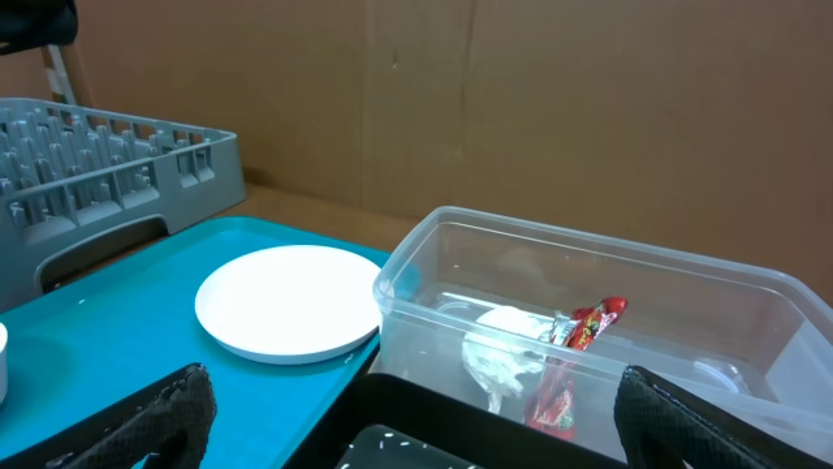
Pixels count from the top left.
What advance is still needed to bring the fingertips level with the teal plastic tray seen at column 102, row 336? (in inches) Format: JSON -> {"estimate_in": 8.7}
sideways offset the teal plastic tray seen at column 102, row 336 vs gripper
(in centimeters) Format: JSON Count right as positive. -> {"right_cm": -27.3}
